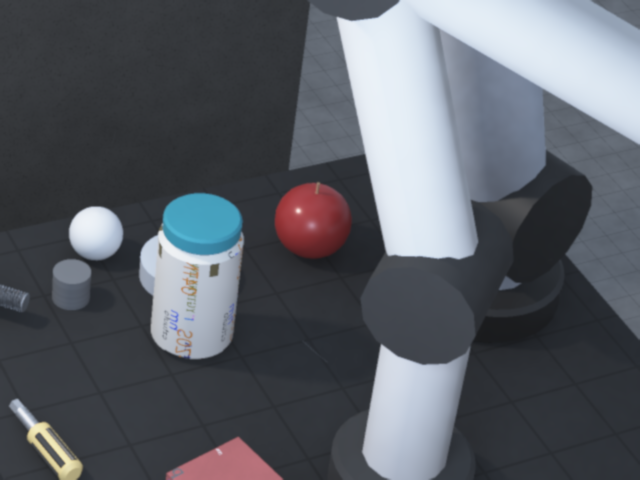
At what distance from the camera does the cylinder located at <71, 284> appear (m)? Tell me briefly. Estimated at 1.60 metres.
If you measured straight from the screwdriver located at <48, 445> to the ball located at <96, 233> with a ruler, what would you get (m)? Tell me briefly. Close to 0.22 metres.
I'd like the distance from the camera to the screwdriver located at <48, 445>. Give it in m. Tell me briefly. 1.47 metres, roughly.
What's the distance from my viewpoint to the ball located at <96, 233> (m)? Tell me briefly. Close to 1.64 metres.
In three-dimensional space, how far apart are the jar located at <197, 276> and the cylinder located at <71, 284> (m)? Tell me briefly. Looks like 0.12 metres.
So is the spot at pixel <322, 128> further from the camera than 1 metre, would you say? True or false? true
